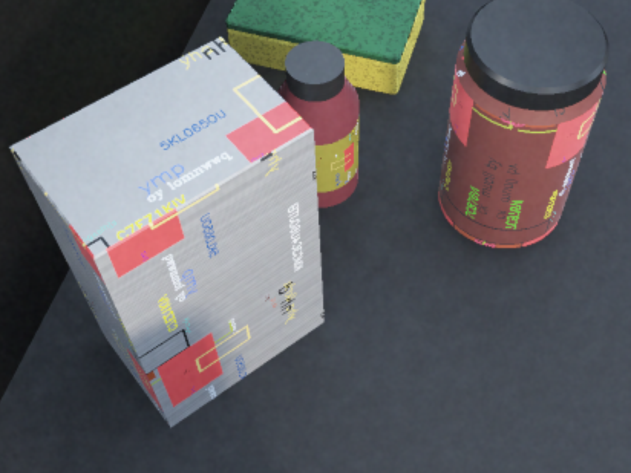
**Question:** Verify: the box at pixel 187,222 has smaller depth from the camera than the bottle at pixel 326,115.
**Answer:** Yes

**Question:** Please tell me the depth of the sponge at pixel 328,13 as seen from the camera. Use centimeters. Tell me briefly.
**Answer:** Maybe 55.7 centimeters.

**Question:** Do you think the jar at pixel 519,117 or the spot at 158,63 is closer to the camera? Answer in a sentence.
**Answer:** The jar at pixel 519,117 is nearer the lens.

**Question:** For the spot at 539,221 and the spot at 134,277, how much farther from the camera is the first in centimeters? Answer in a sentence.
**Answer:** The spot at 539,221 is farther by 13.6 centimeters.

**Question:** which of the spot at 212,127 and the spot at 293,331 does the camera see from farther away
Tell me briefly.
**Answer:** The spot at 293,331, I'd say.

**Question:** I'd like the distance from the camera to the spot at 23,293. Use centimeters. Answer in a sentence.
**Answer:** The camera is 45.5 centimeters from the spot at 23,293.

